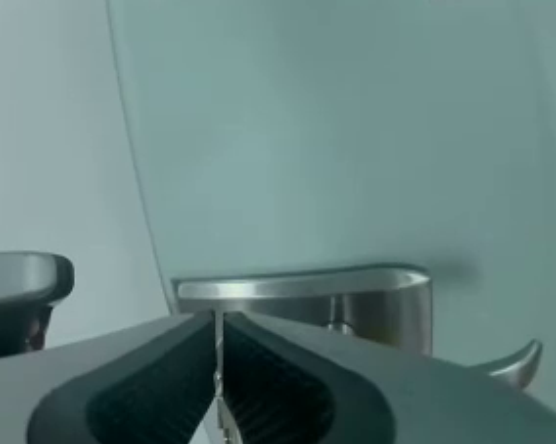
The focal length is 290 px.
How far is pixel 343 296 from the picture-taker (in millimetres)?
173

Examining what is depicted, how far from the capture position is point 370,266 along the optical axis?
0.18 m

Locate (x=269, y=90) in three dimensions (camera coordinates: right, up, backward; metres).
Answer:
(-0.003, 0.079, -0.169)

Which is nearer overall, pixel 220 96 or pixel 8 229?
pixel 220 96

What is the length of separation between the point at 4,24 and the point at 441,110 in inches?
18.06

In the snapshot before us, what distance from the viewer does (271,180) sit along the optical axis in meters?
0.18

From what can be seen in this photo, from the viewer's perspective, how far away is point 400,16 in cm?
14.7

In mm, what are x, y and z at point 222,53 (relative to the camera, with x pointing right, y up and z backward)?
(-33, 108, -167)

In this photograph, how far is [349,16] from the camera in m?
0.15

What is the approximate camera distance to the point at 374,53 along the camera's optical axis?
0.16 metres

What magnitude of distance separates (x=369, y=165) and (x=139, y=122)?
0.16 m

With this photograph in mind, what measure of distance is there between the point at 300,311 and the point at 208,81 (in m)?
0.16

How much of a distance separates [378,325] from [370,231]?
55mm

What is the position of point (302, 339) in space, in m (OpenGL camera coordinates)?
(0.008, -0.035, -0.089)

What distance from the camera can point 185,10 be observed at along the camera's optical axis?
0.16 m

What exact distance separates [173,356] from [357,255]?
13.1 cm

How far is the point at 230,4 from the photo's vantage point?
0.16 meters

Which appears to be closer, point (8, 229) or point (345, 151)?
point (345, 151)

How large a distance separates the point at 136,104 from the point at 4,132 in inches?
8.98

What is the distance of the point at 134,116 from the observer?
0.19 meters
